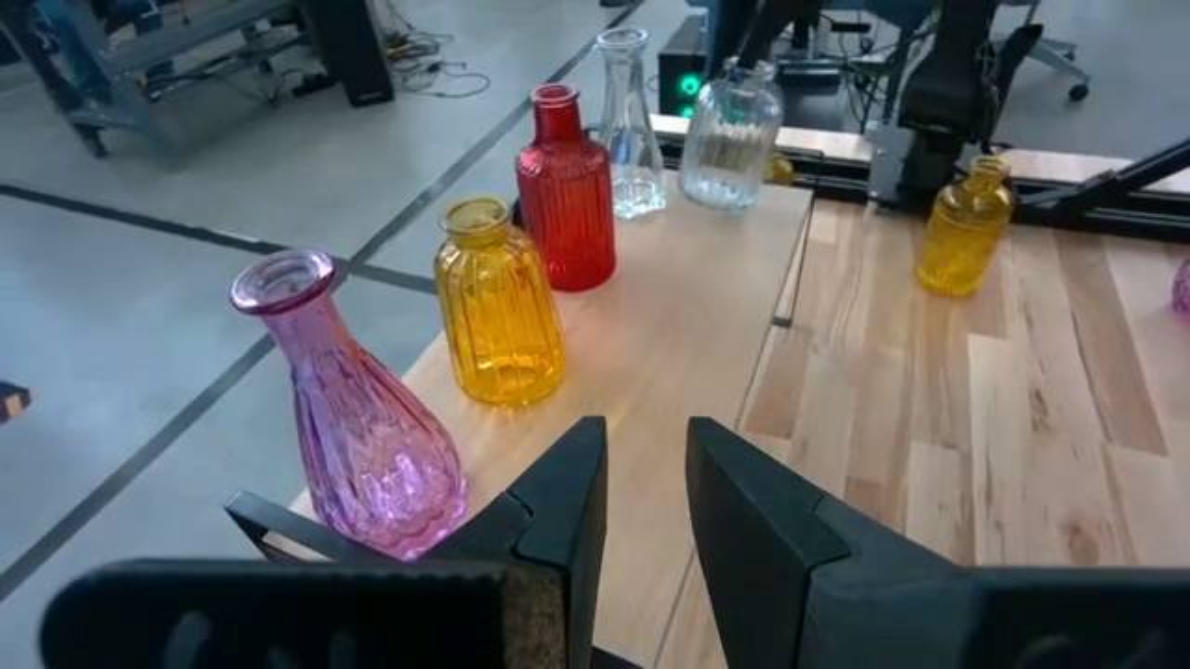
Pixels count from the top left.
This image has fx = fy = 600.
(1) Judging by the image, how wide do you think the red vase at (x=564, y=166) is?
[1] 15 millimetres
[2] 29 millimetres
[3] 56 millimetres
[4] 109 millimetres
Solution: 3
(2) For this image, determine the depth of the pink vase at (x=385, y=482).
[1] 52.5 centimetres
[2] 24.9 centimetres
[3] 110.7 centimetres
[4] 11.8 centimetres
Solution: 2
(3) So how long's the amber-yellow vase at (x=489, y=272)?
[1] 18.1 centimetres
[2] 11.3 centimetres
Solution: 2
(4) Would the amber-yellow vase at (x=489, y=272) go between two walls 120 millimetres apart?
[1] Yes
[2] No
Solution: 1
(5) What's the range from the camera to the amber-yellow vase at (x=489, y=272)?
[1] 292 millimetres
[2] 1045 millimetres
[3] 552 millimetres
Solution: 1
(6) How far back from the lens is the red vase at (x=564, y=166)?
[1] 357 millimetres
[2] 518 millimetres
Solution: 1
